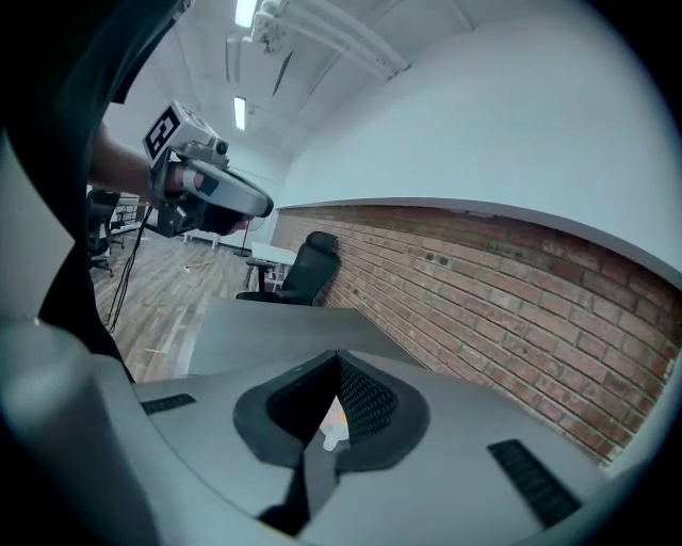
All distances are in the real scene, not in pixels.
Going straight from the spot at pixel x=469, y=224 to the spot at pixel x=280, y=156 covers 4382 mm.
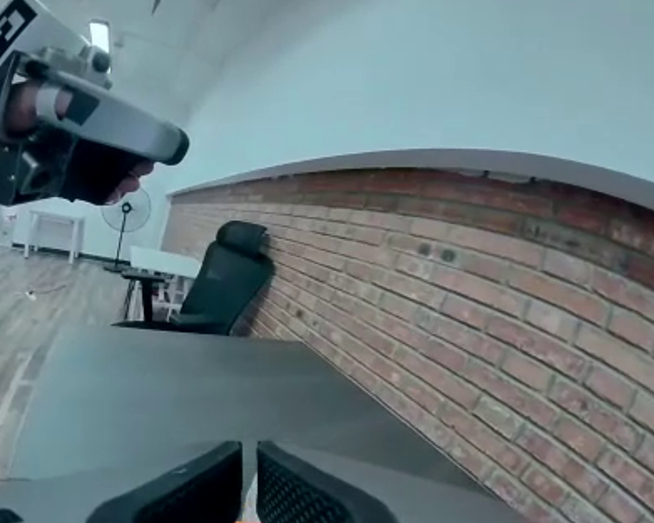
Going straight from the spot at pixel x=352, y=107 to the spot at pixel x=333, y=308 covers 685 mm.
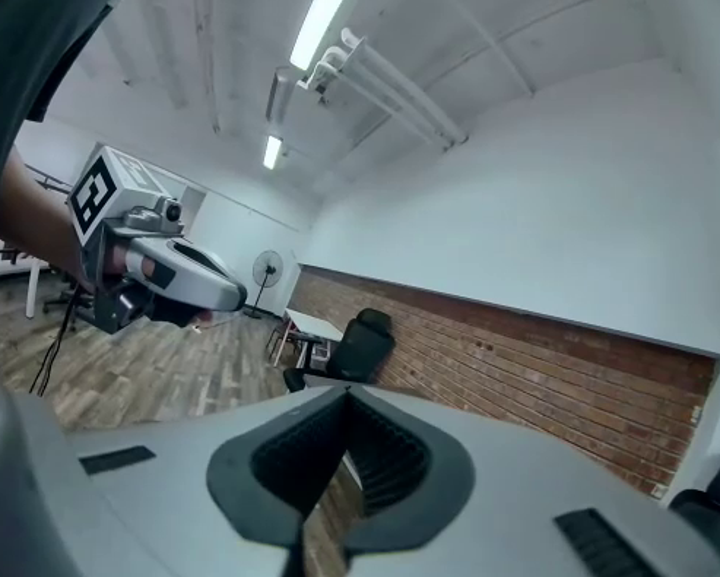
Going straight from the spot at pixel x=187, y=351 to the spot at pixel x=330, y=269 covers 1962 mm.
